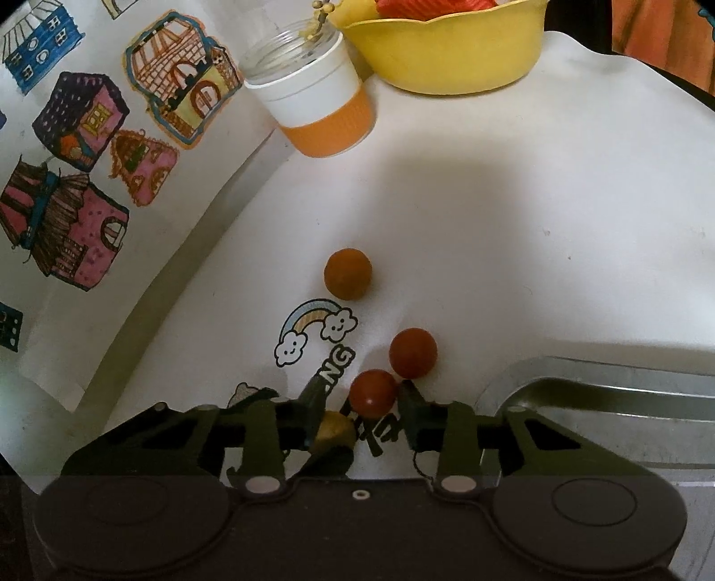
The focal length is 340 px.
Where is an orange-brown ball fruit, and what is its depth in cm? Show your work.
Position in the image: (347, 274)
Opposite edges: (347, 248), (347, 301)
Span in pixels = 301 − 248 = 53 px
Actual span ≈ 3.1 cm
Distance = focal length × actual span ÷ span in pixels = 340 × 3.1 ÷ 53 = 19.9 cm
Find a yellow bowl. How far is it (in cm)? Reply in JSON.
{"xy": [447, 58], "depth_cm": 19.1}
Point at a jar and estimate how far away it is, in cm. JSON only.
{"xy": [309, 85], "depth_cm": 19.6}
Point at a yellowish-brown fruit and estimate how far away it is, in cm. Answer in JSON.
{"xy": [333, 431], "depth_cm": 15.6}
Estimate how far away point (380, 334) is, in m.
0.19
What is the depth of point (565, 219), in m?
0.17
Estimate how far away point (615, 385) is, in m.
0.12
